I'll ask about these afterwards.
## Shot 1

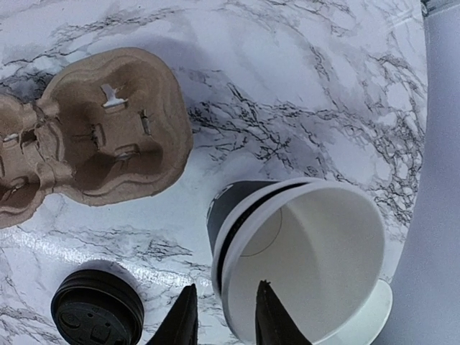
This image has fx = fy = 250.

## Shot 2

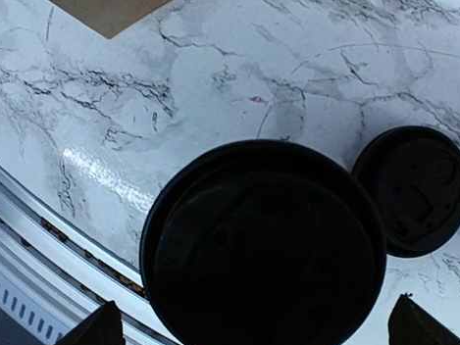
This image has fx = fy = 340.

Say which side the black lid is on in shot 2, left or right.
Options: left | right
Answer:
right
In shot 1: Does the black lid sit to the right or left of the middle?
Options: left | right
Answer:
left
